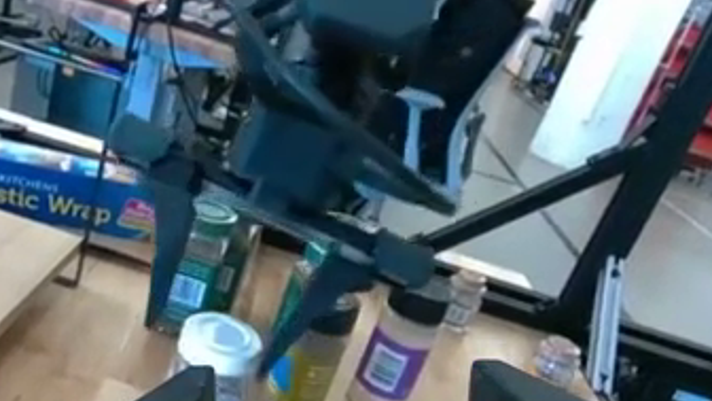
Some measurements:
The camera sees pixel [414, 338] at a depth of 52 centimetres.
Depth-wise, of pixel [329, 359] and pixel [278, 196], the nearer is pixel [278, 196].
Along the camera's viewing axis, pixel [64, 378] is 44 centimetres out.
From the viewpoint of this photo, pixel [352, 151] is 32 centimetres away.
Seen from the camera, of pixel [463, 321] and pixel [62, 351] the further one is pixel [463, 321].
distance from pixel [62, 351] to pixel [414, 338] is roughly 26 centimetres
